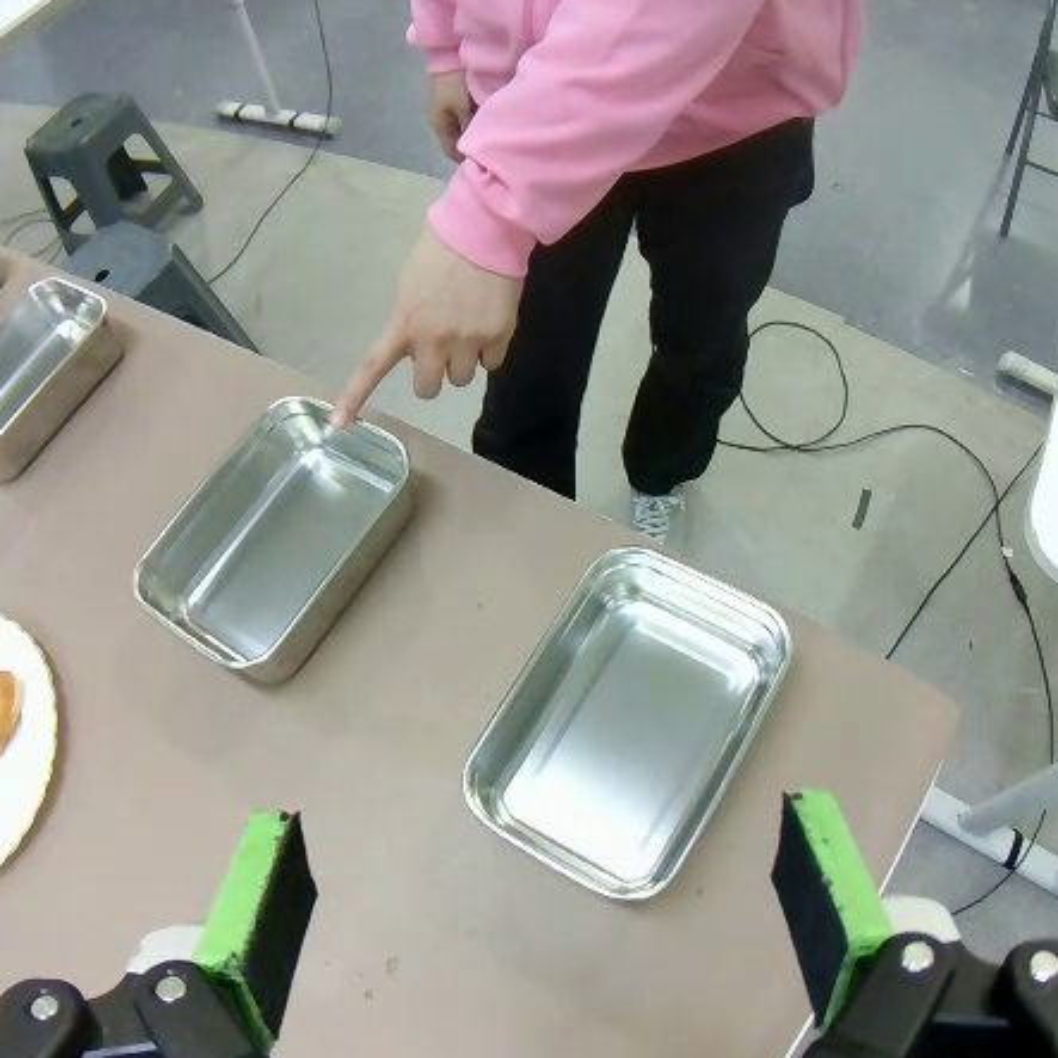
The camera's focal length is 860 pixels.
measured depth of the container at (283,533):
59.9 centimeters.
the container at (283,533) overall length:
19.0 centimeters.
